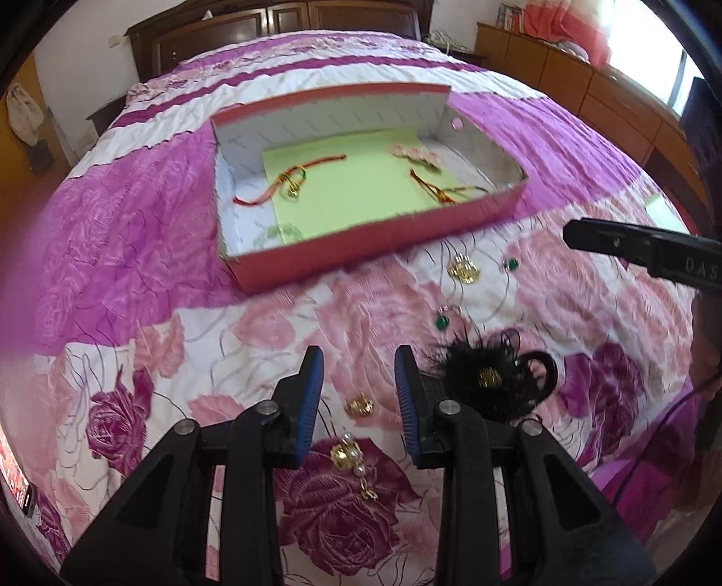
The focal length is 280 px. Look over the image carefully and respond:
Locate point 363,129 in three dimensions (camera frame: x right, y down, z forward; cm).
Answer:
(0.9, -18.4, 28.5)

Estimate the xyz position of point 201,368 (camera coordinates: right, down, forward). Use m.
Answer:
(-0.100, 0.052, 0.155)

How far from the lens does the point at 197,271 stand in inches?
7.59

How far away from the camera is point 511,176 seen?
0.773 ft

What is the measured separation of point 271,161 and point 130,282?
193 millimetres

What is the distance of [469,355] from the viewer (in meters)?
0.145

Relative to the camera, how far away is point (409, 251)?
21.5 centimetres

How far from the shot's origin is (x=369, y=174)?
0.273 metres

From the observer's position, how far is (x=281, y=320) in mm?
180

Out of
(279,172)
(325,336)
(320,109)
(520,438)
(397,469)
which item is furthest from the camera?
(279,172)

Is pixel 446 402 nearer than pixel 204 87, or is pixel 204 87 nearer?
pixel 446 402

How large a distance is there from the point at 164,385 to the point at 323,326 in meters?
0.117

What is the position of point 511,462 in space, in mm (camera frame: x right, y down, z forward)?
(46, 52, 61)

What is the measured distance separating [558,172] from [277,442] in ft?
1.598

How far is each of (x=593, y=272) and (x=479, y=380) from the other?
0.194 meters

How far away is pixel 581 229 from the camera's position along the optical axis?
122mm

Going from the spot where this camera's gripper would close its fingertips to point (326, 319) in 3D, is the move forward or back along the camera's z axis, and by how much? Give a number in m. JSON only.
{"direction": "forward", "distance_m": 0.051}

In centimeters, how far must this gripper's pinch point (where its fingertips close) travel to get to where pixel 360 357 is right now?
3.8

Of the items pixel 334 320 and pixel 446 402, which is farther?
pixel 334 320

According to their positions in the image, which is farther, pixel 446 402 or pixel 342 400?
pixel 342 400

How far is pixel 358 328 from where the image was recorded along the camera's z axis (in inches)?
7.07

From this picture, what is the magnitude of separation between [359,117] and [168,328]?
11.03 inches

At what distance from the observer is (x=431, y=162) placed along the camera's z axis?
0.890 feet

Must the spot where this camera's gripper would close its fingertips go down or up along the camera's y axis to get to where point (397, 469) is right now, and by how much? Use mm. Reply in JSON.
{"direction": "down", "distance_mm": 65}

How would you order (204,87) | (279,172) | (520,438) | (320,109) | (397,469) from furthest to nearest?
(204,87)
(279,172)
(320,109)
(397,469)
(520,438)

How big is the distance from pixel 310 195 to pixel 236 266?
4.70 inches

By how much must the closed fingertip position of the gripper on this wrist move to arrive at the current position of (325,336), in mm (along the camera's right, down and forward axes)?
(-20, -3, 44)
